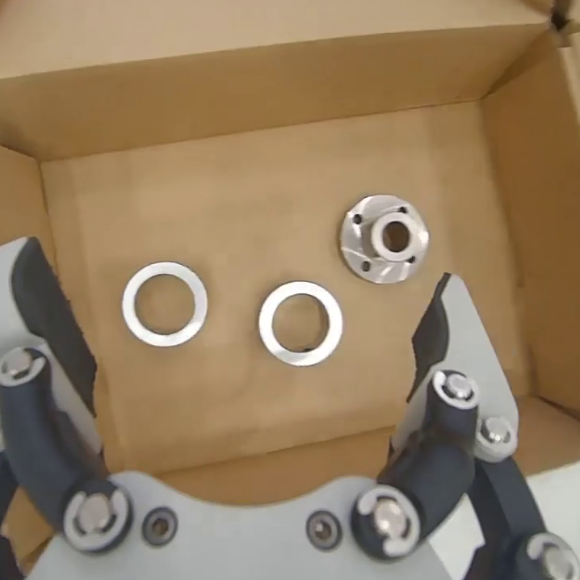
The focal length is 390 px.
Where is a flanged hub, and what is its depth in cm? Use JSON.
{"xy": [380, 238], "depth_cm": 22.4}
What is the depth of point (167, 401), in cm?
23.5
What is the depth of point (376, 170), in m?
0.25
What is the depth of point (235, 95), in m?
0.21
